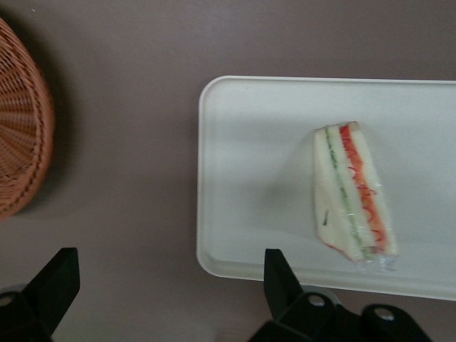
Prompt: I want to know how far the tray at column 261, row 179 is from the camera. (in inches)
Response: about 15.4 in

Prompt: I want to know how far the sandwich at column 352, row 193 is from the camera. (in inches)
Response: about 12.4 in

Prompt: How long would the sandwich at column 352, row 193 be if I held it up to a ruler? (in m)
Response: about 0.147 m

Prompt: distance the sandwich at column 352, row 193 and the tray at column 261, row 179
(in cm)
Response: about 10.8 cm

